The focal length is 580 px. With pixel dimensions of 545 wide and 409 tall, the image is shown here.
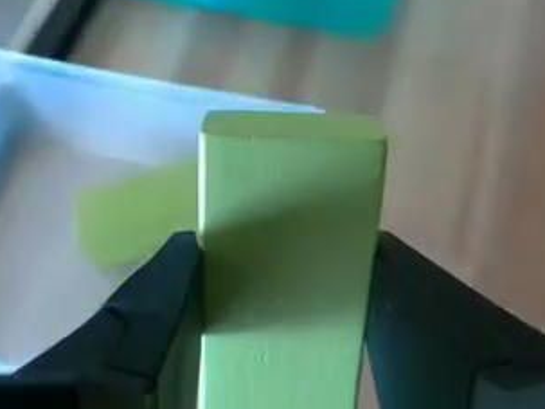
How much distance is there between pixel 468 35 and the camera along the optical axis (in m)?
0.32

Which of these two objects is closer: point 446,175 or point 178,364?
point 178,364

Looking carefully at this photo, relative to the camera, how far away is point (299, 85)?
0.31 metres

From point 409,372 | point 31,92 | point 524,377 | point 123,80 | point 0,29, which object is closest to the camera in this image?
point 524,377

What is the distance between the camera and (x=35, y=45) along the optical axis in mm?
327

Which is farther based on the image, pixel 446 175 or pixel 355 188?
pixel 446 175

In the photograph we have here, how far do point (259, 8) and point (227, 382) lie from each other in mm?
261

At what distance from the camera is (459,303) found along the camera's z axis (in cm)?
8.1

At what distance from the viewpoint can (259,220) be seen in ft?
0.31

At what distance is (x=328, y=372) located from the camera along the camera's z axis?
0.338ft

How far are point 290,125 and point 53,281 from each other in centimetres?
21.1

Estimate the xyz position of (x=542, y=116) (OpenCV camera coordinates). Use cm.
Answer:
(13.0, -4.3, 28.9)

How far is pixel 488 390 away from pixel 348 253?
3.4cm

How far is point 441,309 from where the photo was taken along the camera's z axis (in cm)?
7.9

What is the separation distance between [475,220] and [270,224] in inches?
7.75

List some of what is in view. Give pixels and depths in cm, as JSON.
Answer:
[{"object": "green bar", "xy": [283, 274], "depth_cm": 9.6}]

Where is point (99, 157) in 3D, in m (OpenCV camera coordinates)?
(-0.090, -0.024, 0.298)

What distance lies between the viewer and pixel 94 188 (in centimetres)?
25.4
